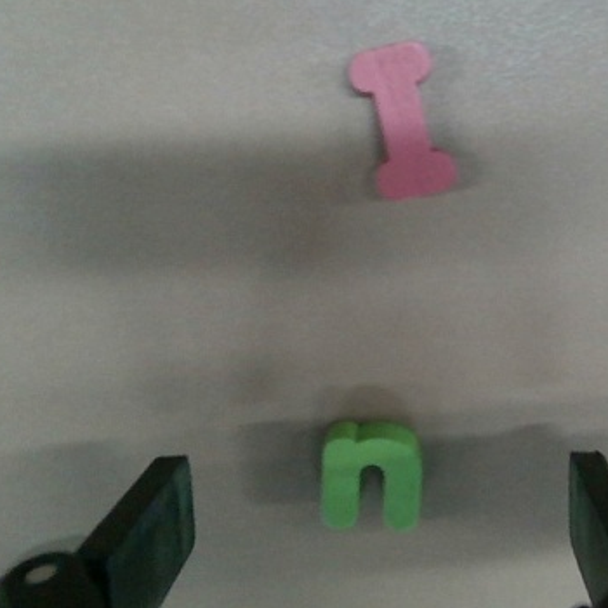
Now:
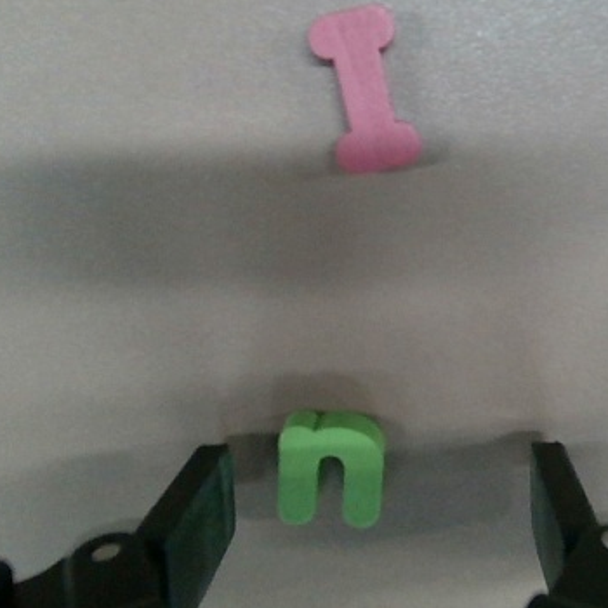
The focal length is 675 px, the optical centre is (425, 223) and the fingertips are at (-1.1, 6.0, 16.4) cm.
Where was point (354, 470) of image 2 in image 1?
[395, 478]
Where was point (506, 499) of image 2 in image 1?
[538, 485]
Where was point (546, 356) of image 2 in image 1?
[572, 349]
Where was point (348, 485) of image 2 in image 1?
[389, 493]
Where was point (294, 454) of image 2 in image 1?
[336, 464]
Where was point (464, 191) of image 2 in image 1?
[495, 213]
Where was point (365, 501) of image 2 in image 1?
[405, 506]
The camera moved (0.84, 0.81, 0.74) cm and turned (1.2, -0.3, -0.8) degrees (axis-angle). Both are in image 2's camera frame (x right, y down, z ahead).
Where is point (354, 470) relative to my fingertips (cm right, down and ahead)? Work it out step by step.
Same point in image 1: (395, 478)
Lens distortion: small
With the camera's turn undone = (395, 478) rotated by (-1.2, 0.3, 0.8) degrees = (395, 494)
Shift in x = 395 - 354 = 41 px
Pixels from centre = 395 - 425 = -30 px
Depth = (focal length · move right - pixels from centre · move ahead) / shift = (675 · 0.84 - (-30) · 0.74) / 41 = (567 - (-22.2)) / 41 = 589.2 / 41 = 14.4 cm
Right of the camera = (x - centre x) · depth / focal length = (354 - 425) · 14.4 / 675 = -1.5 cm
Down from the camera = (y - centre y) · depth / focal length = (470 - 223) · 14.4 / 675 = 5.3 cm
Offset = (right, down, depth) - fingertips = (-1.5, 5.3, 14.4) - (-1.1, 6.0, 16.4) = (-0.4, -0.7, -2.0) cm
Would the fingertips close on that exact spot? yes
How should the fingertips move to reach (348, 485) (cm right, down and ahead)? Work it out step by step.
Same point in image 1: (389, 493)
Lens distortion: small
With the camera's turn undone = (389, 493) rotated by (-1.2, 0.3, 0.8) degrees = (388, 509)
Shift in x = 388 - 348 = 40 px
Pixels from centre = 388 - 425 = -37 px
Depth = (focal length · move right - pixels from centre · move ahead) / shift = (675 · 0.84 - (-37) · 0.74) / 40 = (567 - (-27.38)) / 40 = 594.38 / 40 = 14.9 cm
Right of the camera = (x - centre x) · depth / focal length = (348 - 425) · 14.9 / 675 = -1.7 cm
Down from the camera = (y - centre y) · depth / focal length = (485 - 223) · 14.9 / 675 = 5.8 cm
Offset = (right, down, depth) - fingertips = (-1.7, 5.8, 14.9) - (-1.1, 6.0, 16.4) = (-0.6, -0.2, -1.5) cm
Would the fingertips close on that exact spot? yes
